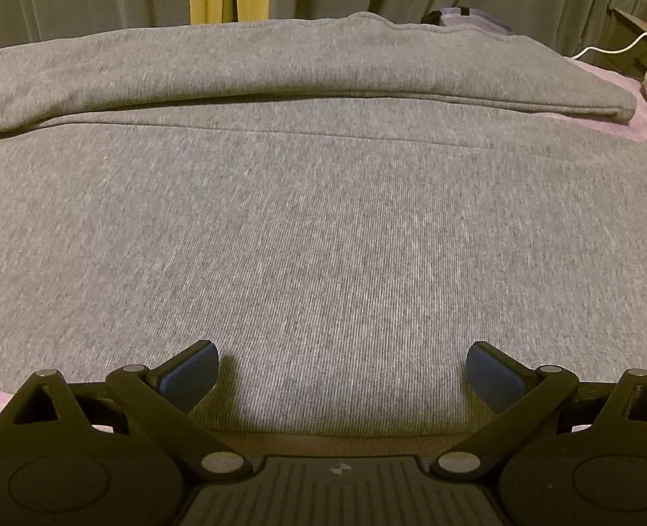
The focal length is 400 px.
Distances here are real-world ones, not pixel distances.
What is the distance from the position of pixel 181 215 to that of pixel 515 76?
31.6cm

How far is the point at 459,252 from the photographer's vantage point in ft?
0.66

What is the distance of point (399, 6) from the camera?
984 millimetres

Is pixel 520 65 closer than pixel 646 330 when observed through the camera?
No

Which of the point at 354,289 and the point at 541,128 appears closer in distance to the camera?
the point at 354,289

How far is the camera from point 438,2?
95.9cm

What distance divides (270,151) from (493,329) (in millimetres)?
170

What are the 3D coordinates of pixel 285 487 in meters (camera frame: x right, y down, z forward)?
(-0.006, 0.033, 0.053)

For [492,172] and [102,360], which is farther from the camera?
[492,172]

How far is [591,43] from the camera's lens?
879mm

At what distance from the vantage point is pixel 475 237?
0.21 metres

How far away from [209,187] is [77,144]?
126 millimetres

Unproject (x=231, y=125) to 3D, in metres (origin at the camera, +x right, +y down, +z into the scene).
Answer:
(-0.067, -0.097, 0.269)

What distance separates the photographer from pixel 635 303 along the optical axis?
181 millimetres

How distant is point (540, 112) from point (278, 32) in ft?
0.88

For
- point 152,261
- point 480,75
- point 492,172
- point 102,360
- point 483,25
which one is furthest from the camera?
point 483,25

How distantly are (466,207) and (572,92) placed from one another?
0.740 ft

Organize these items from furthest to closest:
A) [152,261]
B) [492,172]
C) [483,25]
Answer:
1. [483,25]
2. [492,172]
3. [152,261]

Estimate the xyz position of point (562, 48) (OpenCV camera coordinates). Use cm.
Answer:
(72.5, -65.9, 93.4)

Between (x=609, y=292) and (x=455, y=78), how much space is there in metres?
0.21

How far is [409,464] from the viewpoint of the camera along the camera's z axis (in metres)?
0.06

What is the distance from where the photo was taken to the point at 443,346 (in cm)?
16.9

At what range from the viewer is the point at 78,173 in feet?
0.76
